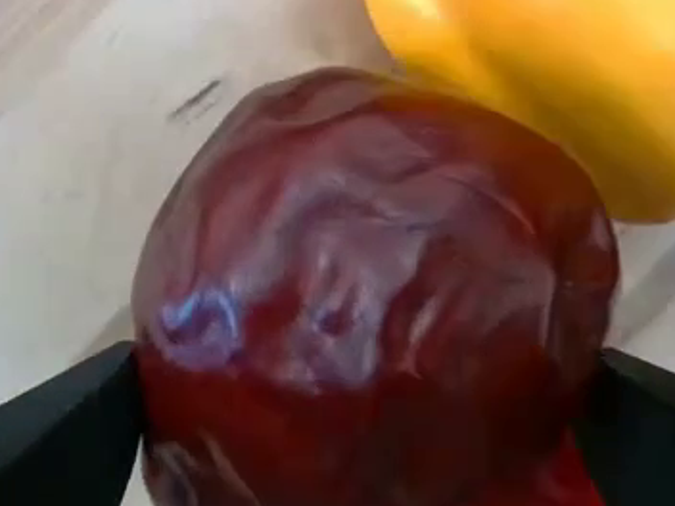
Prompt: Listing them left to right as the camera sees them, which should I name first, the yellow pepper at (643, 43) or the apple at (371, 319)?
A: the yellow pepper B: the apple
Response: B

Prompt: If a scanner swept across the photo starting from its left edge, which would it reach first, the yellow pepper at (643, 43) or the apple at (371, 319)?
A: the yellow pepper B: the apple
Response: B

